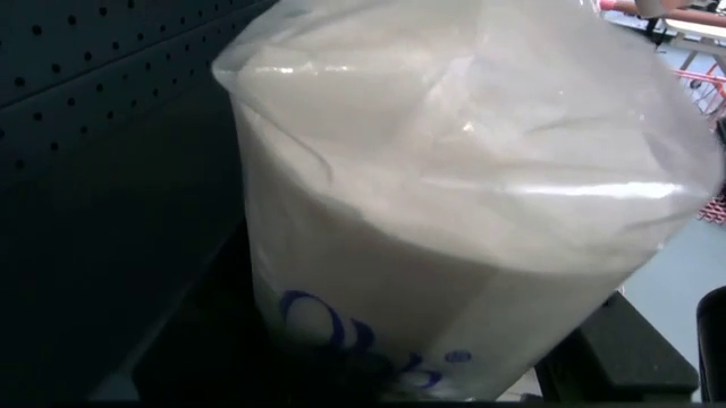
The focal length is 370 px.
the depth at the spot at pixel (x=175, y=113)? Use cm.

That's 35.1 centimeters.

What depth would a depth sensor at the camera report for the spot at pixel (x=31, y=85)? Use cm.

Its depth is about 25.1 centimeters.

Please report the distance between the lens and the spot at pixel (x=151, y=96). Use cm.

It's 34.3 centimeters away.

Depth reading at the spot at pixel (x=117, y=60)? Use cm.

Looks like 30.2 centimeters.

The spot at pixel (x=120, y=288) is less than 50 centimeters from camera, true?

yes

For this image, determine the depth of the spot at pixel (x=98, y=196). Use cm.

26.6 centimeters or so.

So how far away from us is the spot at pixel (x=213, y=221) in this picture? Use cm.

26.5 centimeters from the camera.

